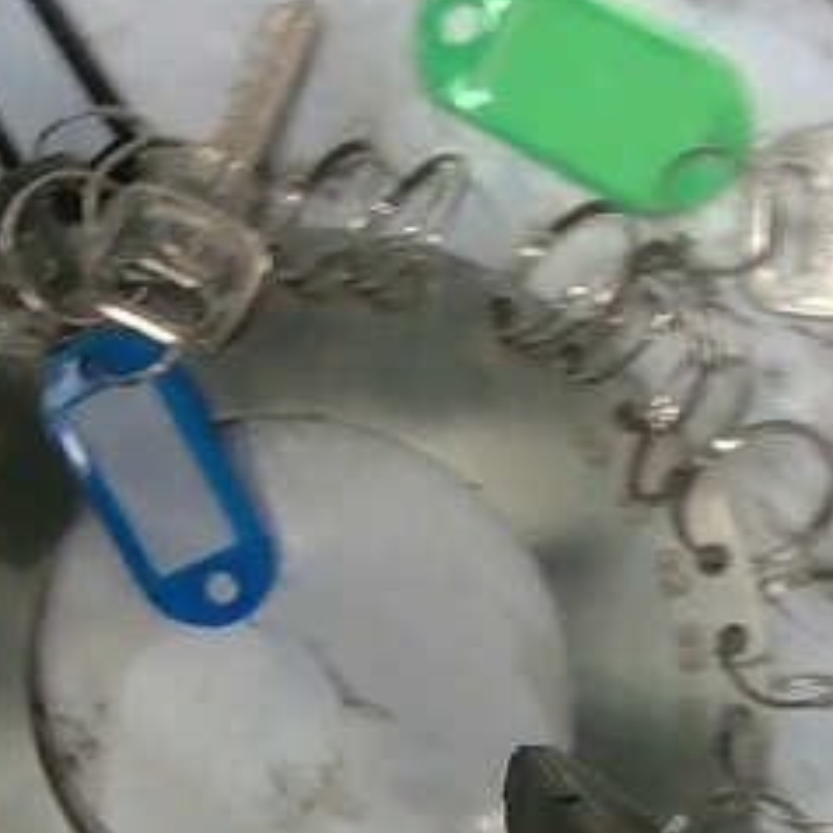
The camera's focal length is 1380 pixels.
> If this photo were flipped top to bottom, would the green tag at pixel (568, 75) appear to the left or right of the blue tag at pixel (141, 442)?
Right.
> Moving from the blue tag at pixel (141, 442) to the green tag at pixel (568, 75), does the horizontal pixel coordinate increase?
Yes.
